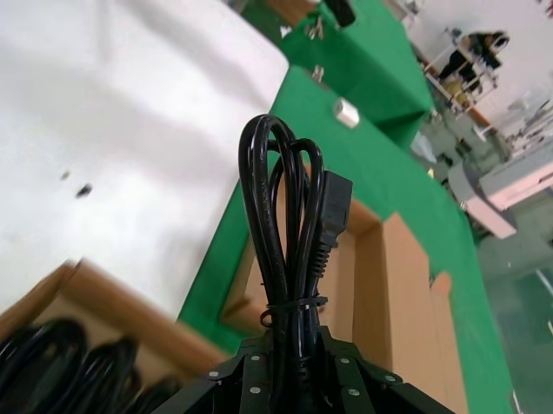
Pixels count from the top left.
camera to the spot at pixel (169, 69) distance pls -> roughly 0.492 meters
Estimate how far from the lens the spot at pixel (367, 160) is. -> roughly 0.730 meters
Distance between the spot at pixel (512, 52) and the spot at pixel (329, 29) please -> roughly 5.030 meters
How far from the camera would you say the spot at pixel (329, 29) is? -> roughly 1.151 meters
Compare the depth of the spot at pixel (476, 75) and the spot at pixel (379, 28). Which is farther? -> the spot at pixel (476, 75)
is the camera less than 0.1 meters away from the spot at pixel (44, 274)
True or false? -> false
